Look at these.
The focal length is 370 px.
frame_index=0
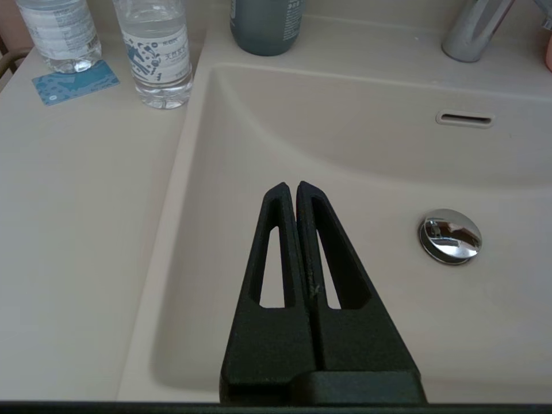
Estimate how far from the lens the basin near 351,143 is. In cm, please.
45.7
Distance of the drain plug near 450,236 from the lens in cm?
43.6
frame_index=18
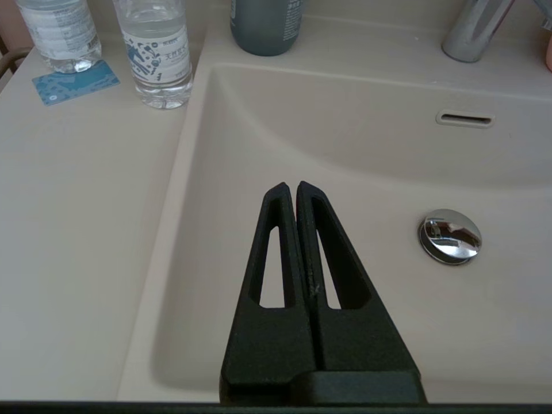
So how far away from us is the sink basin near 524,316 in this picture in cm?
39.3
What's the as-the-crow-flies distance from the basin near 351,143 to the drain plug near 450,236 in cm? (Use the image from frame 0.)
15.7
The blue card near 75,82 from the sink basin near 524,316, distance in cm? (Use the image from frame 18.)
56.4
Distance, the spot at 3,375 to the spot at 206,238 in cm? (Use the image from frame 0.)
17.7
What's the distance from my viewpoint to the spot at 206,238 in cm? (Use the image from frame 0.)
32.4
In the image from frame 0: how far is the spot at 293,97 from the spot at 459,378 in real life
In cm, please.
32.8
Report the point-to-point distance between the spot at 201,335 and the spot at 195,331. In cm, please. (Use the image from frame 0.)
1.0
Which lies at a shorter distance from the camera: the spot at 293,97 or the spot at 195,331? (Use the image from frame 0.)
spot at 195,331
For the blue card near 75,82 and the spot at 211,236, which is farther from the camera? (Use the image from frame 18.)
blue card near 75,82
